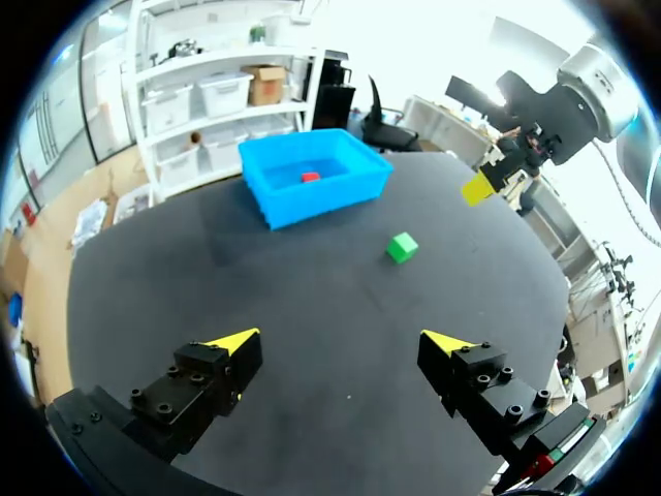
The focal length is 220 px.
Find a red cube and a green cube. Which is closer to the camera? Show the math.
Red cube: pixel (308, 176), depth ≈ 35.4 cm
Green cube: pixel (403, 247), depth ≈ 30.3 cm
Depths: 30.3 < 35.4
Closer: green cube
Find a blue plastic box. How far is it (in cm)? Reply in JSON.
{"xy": [281, 154], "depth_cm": 38.2}
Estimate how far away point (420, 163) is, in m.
0.571
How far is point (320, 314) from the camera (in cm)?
24.7
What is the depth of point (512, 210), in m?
0.576
